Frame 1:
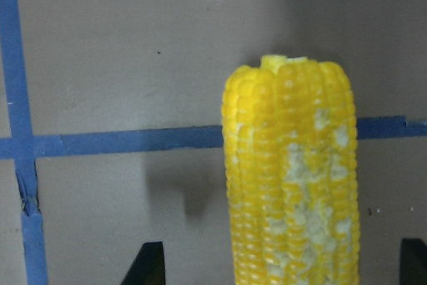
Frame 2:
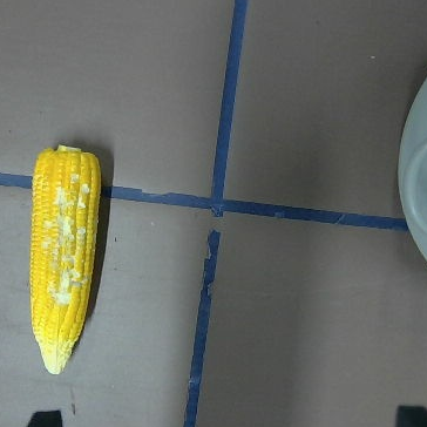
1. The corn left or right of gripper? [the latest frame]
Left
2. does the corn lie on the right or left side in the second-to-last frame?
Right
